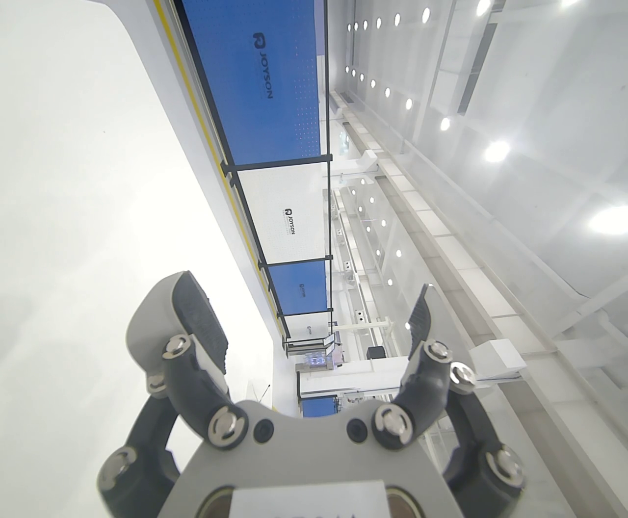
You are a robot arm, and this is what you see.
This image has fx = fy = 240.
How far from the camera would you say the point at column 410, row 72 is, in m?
3.722 m
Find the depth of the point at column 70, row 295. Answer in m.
0.196 m
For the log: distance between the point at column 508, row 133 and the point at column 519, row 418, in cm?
330.2 cm
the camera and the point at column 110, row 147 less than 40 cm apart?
yep
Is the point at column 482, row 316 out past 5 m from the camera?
nope
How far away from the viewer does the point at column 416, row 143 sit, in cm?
400.5 cm
